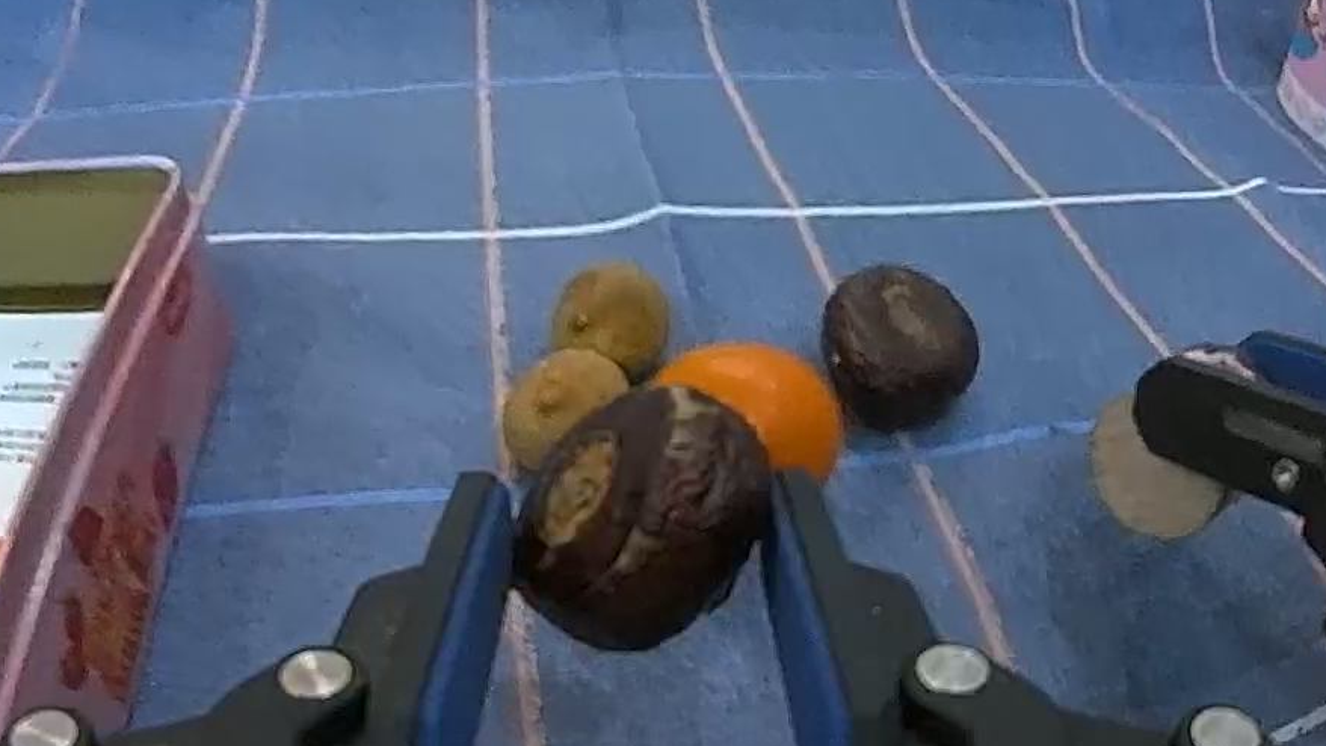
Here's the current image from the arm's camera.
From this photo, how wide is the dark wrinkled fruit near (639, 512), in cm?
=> That'd be about 2.8 cm.
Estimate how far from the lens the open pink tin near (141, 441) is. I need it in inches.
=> Its depth is about 6.1 in.
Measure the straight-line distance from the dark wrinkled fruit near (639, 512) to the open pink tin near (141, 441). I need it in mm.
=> The distance is about 107 mm.
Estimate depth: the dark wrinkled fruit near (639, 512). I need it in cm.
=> Estimated at 10.5 cm.
